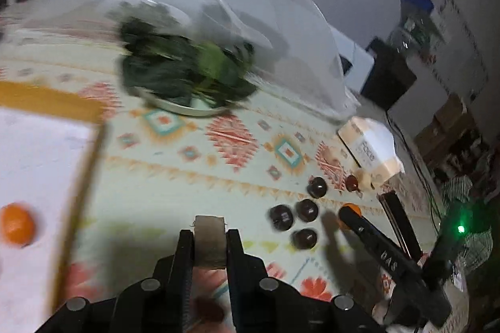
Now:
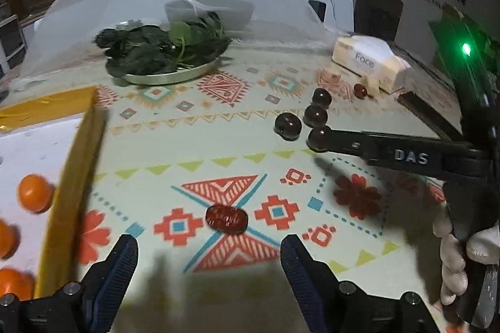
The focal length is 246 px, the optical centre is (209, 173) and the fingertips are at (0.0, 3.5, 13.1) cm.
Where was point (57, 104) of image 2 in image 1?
[56, 100]
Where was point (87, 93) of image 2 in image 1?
[91, 106]
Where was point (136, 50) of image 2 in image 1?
[160, 68]
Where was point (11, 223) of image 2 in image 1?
out of view
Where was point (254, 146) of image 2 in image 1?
[244, 231]
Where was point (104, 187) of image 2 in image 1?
[92, 238]
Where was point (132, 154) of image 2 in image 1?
[124, 204]
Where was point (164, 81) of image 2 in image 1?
[176, 109]
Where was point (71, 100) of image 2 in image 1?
[71, 104]
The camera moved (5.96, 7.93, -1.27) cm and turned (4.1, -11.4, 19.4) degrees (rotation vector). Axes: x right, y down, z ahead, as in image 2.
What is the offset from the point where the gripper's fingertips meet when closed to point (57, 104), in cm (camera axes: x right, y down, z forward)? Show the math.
Match in image 1: (56, 100)
Lens distortion: too large to triangulate
Depth by eye ~ 25.6 cm
Right of the camera ~ -19.0 cm
Down from the camera ~ -8.7 cm
Offset = (right, down, depth) - fingertips = (-19.0, -8.7, 25.6) - (0.0, 3.5, 13.1) = (-19.0, -12.2, 12.5) cm
Between the fingers? no
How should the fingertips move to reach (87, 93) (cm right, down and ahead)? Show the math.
Match in image 1: (91, 106)
Lens distortion: too large to triangulate
Depth by eye ~ 25.4 cm
Right of the camera ~ -14.4 cm
Down from the camera ~ -9.4 cm
Offset = (right, down, depth) - fingertips = (-14.4, -9.4, 25.4) - (0.0, 3.5, 13.1) = (-14.4, -12.9, 12.3) cm
Between the fingers? no
